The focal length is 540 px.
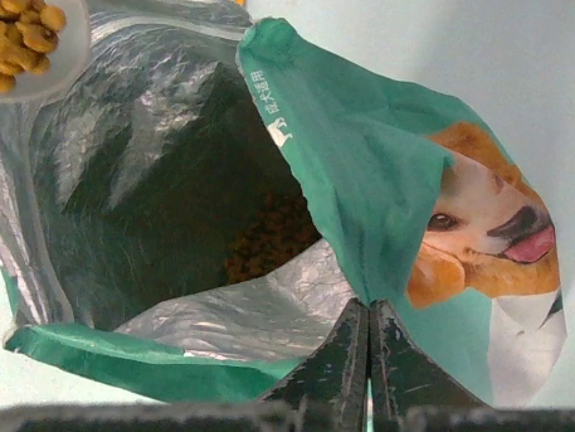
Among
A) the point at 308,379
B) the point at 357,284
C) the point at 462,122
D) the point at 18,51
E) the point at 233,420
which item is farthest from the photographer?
the point at 462,122

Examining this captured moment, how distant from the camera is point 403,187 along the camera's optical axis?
159 mm

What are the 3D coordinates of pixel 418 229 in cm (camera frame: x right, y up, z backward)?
(3.8, -0.4, -15.5)

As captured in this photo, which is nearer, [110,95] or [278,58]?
[278,58]

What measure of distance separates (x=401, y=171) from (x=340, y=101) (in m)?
0.032

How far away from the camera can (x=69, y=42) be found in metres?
0.173

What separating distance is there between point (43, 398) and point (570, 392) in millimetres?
447

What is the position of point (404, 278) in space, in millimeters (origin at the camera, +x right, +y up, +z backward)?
(34, -18, -153)

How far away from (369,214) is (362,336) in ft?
0.158

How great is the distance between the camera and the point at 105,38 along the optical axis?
19.8 centimetres

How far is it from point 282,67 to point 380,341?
0.315 feet

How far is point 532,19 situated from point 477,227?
42.7 centimetres

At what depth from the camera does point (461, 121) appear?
19.7 cm

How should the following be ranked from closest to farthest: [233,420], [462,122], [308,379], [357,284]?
[233,420]
[308,379]
[357,284]
[462,122]

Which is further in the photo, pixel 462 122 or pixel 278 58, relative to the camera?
pixel 462 122

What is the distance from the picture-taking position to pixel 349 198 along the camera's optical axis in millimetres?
148

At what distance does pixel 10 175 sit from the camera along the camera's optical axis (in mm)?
185

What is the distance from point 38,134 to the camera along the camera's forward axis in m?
0.193

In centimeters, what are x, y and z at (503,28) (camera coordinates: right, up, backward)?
(21.2, 18.5, -51.4)

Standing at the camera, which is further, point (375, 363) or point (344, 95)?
point (344, 95)

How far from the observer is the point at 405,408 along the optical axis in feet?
0.242

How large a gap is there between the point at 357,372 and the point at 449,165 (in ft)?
0.310

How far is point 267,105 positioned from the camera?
15.7 cm
